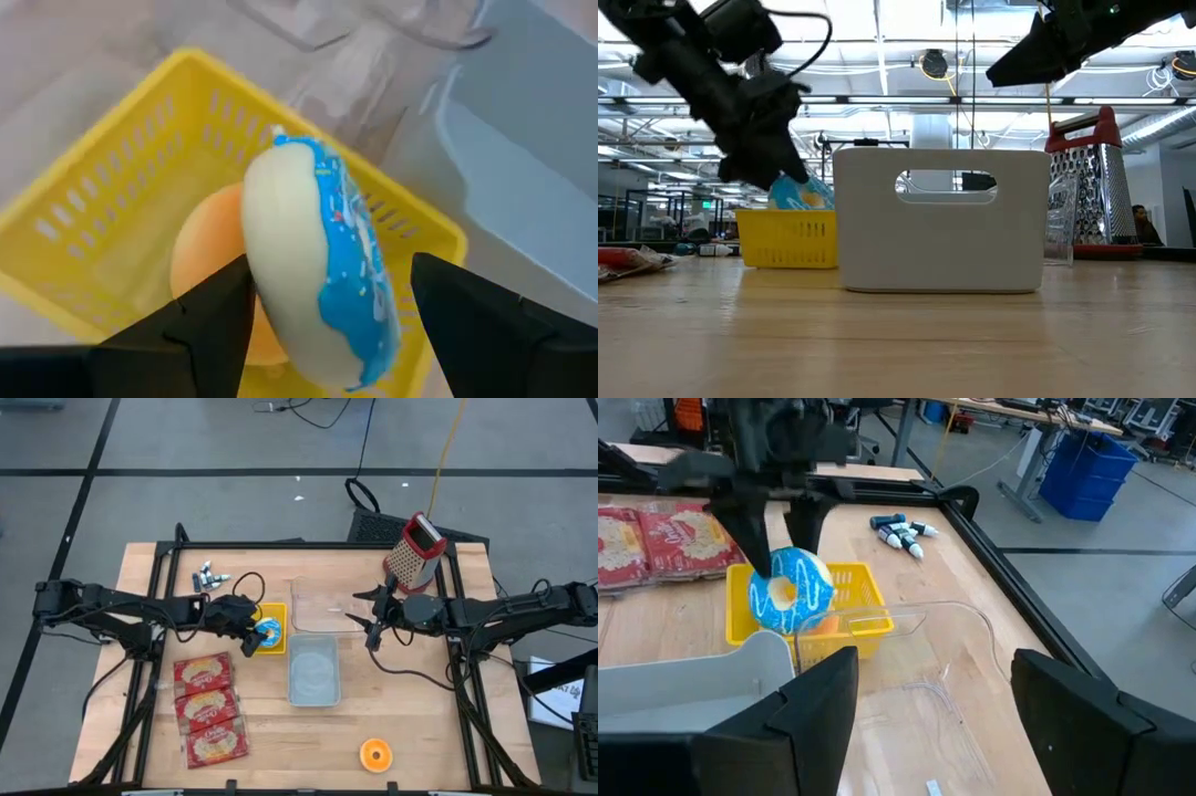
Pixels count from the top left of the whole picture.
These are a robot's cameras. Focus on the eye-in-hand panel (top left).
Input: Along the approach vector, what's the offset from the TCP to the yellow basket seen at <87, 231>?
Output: 4.0 cm
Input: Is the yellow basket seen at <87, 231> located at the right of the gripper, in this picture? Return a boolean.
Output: false
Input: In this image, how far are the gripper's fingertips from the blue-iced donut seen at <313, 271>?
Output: 2.9 cm
